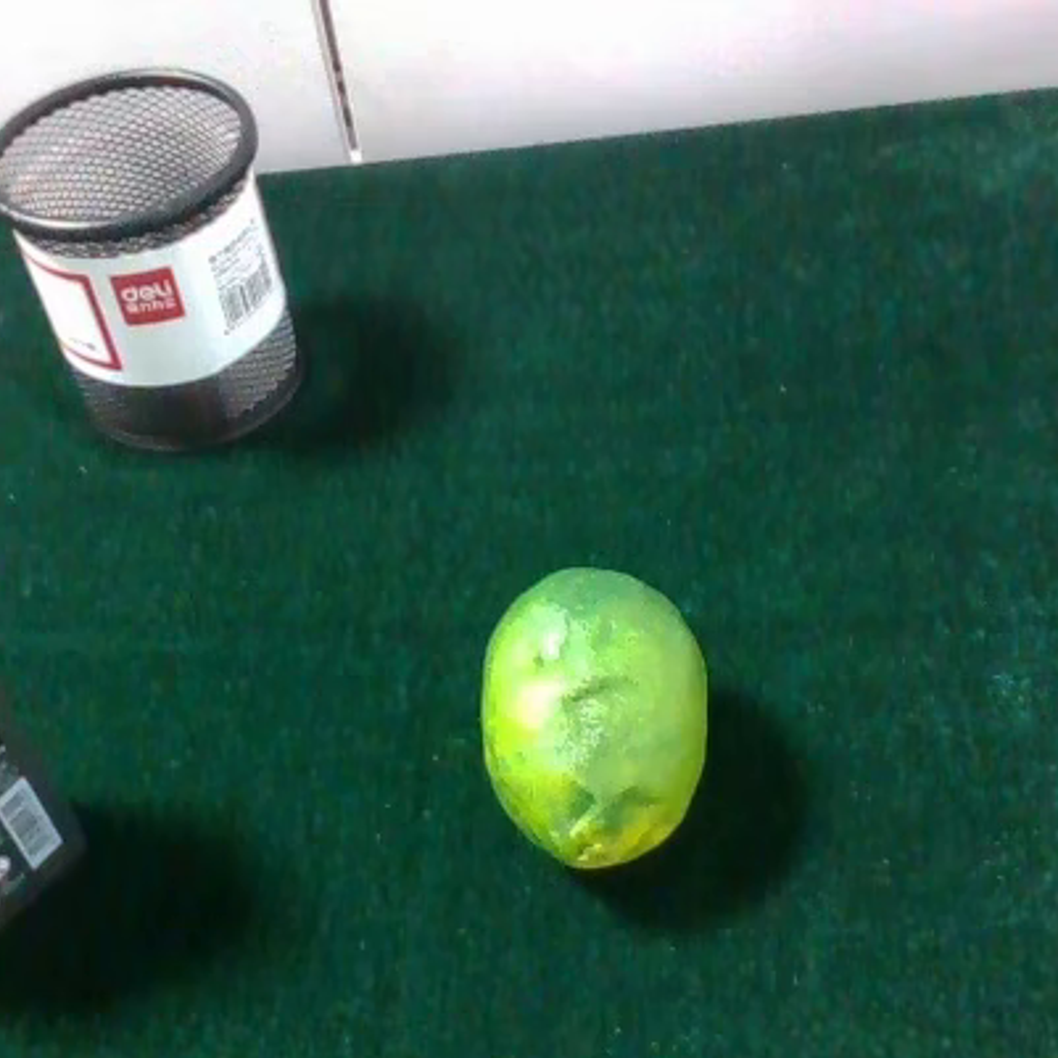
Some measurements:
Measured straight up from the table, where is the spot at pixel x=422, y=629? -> About 0 millimetres
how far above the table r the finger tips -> About 259 millimetres
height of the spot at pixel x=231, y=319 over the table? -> About 46 millimetres
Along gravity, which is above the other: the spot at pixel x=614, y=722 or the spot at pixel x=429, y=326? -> The spot at pixel x=614, y=722
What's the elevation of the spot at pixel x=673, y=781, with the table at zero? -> About 40 millimetres
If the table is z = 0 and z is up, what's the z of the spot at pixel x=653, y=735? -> About 51 millimetres
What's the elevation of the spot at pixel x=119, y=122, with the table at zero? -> About 88 millimetres
